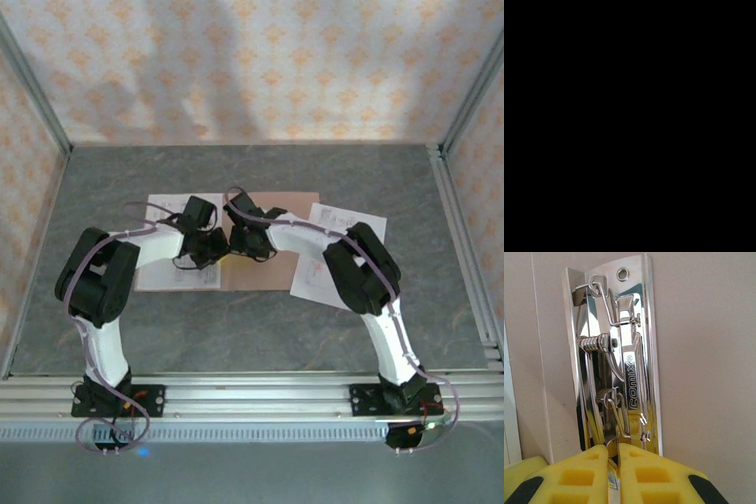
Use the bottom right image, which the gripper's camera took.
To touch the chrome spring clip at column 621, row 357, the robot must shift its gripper 0.1 inches to the right, 1.7 inches up and 0.4 inches forward.
